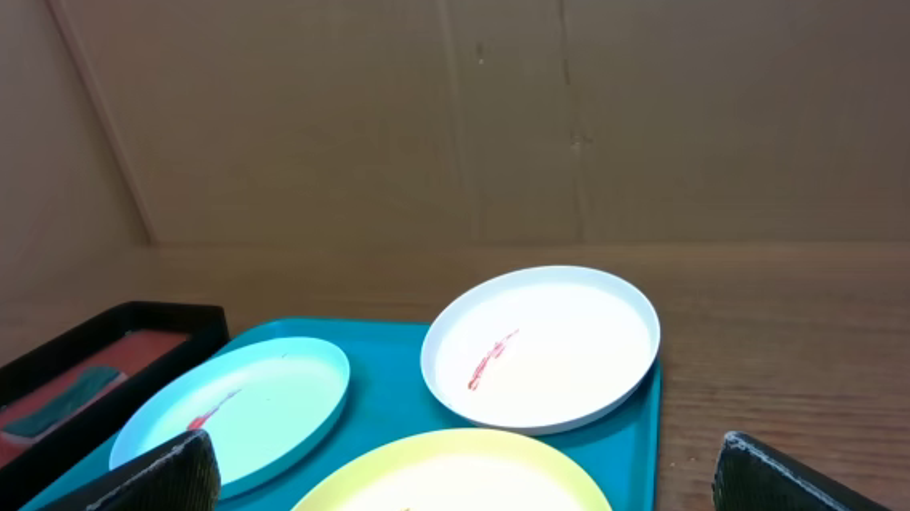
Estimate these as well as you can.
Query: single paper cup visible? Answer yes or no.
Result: No.
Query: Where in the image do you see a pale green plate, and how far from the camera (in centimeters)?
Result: [454, 503], 31 cm
